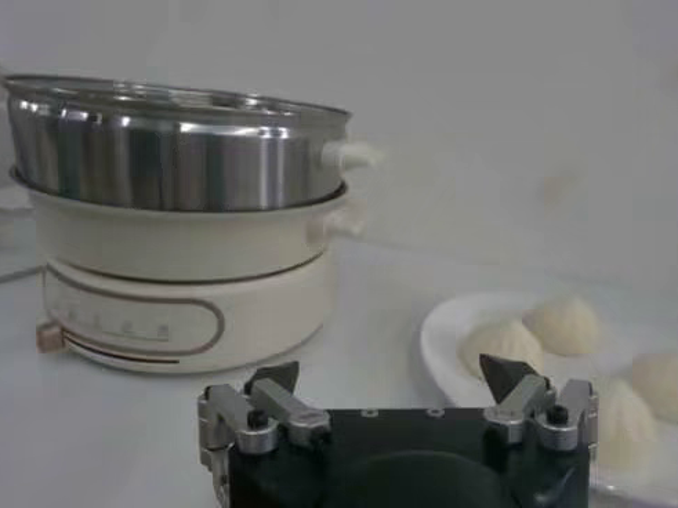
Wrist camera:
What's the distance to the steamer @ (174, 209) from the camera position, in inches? 13.1 in.
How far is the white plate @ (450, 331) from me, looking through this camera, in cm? 49.8 cm.
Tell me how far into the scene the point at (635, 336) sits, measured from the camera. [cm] 58.6 cm.
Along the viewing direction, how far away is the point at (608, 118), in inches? 24.4 in.
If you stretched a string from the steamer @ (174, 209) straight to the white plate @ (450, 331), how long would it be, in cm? 31.5 cm.
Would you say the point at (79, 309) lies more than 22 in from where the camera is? No.
